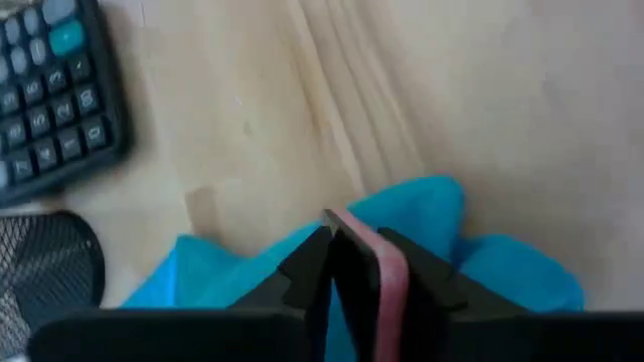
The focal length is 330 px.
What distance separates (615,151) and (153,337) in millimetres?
169

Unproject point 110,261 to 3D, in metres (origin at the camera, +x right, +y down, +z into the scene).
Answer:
(-0.136, 0.049, 0.205)

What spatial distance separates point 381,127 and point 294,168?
0.164 ft

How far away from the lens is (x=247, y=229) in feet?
0.58

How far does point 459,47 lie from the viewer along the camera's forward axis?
15.3 centimetres

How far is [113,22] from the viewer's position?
22.3 cm

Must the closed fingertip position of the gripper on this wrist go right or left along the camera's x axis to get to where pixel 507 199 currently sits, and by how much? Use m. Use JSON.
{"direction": "right", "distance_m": 0.069}

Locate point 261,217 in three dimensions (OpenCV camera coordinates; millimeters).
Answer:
(-34, 18, 176)

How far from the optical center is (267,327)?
35 millimetres

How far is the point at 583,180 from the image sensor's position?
5.24 inches

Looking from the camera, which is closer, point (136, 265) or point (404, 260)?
point (404, 260)

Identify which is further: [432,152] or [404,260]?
[432,152]

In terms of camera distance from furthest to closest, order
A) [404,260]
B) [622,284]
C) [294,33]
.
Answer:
1. [294,33]
2. [622,284]
3. [404,260]

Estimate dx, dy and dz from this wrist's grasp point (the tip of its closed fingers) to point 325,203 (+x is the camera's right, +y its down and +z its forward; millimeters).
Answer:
(-10, -9, 56)

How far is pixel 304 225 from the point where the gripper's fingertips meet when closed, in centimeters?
6.2

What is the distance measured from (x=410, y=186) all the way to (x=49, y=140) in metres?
0.21

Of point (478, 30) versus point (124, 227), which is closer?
point (478, 30)

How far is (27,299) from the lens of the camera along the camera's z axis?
19.8 centimetres

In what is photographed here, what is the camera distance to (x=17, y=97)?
20.2cm

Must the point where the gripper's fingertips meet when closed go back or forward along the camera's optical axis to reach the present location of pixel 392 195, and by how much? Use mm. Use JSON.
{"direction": "forward", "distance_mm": 30}

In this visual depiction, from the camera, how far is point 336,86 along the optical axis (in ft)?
0.56

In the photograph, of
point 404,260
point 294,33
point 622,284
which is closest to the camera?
point 404,260

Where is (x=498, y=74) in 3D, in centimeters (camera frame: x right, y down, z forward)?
(7.9, -5.0, 14.6)

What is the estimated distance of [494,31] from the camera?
0.487 feet

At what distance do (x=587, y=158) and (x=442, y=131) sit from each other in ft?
0.19

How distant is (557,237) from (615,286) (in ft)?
0.09

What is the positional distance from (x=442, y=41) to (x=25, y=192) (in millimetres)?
255
